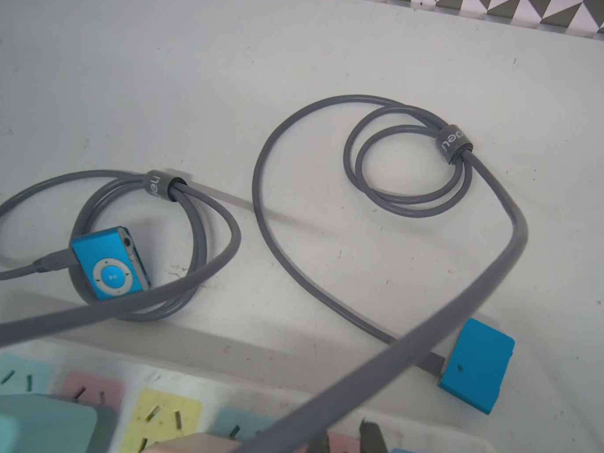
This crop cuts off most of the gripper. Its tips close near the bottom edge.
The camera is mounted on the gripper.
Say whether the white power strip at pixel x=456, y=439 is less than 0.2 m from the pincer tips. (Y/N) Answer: Y
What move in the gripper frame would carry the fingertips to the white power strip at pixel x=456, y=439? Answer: right 0.060 m, down 0.051 m, forward 0.038 m
